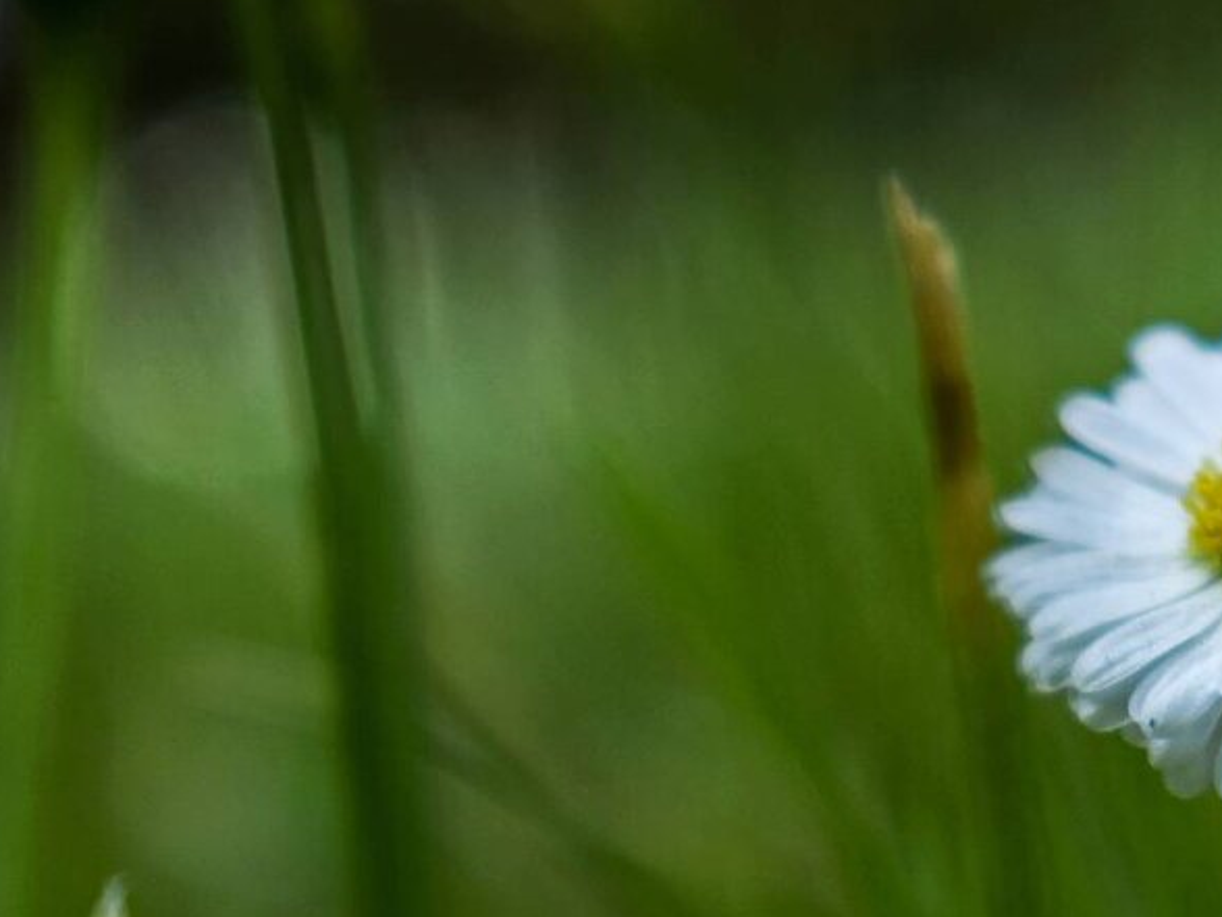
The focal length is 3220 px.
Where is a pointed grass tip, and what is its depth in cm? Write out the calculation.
Position in the image: (948, 416)
Edge pixels: (900, 181), (986, 651)
Size in the image = sqrt((986 - 900)**2 + (651 - 181)**2) = 478 px
Real size ~ 1.6 cm
Distance from the camera = focal length * real size / size in the image = 3220 * 1.6 / 478 = 10.8 cm
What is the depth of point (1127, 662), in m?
0.10
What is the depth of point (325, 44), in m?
0.14
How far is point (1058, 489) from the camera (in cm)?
11.5
